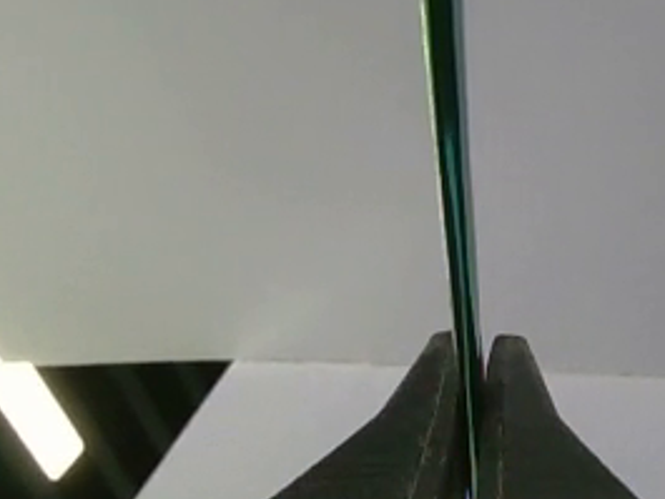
The estimated depth of the spot at pixel x=382, y=282 from the camera is 67 cm.
The camera sees the spot at pixel x=585, y=384 at a depth of 69 cm.
From the viewpoint of this photo, the spot at pixel x=18, y=129 is 70 cm away.
From the lens, the spot at pixel x=578, y=389 is about 69 cm away.
Of the spot at pixel x=365, y=377 and the spot at pixel x=545, y=241, the one sitting further away is the spot at pixel x=365, y=377.
